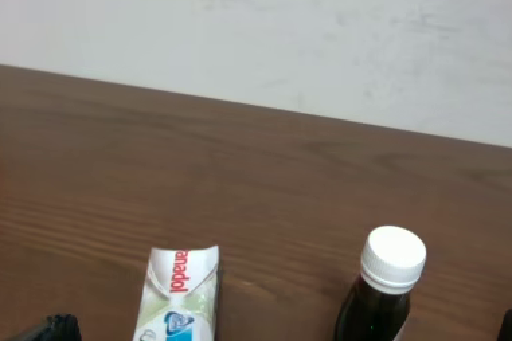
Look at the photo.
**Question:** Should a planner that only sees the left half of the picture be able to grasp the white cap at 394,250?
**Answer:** no

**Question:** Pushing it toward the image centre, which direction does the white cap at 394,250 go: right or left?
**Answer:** left

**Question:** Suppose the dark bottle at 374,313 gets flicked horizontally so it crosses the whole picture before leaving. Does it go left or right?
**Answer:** left

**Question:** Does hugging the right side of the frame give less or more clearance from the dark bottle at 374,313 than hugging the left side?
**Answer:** less

